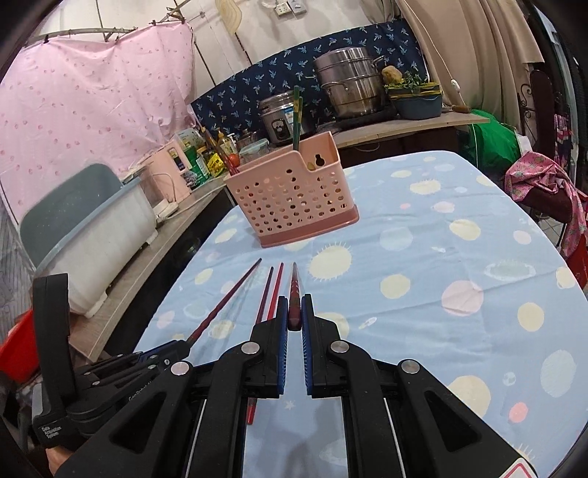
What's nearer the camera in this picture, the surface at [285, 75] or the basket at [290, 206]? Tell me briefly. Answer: The basket at [290, 206], by the look of it.
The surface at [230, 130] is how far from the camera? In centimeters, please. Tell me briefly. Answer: Maybe 132.1 cm.
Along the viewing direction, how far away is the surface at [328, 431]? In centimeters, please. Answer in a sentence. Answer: It's about 14.5 cm away.
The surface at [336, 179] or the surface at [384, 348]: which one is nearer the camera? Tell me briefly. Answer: the surface at [384, 348]
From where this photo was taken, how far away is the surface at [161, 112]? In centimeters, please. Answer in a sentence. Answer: It's roughly 96.4 cm from the lens.
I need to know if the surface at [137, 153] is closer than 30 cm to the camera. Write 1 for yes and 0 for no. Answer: 0
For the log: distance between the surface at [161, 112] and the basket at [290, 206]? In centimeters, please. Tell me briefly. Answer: Roughly 119.2 cm.
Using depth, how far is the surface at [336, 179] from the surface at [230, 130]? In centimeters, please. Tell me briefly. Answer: Roughly 128.9 cm in a straight line.
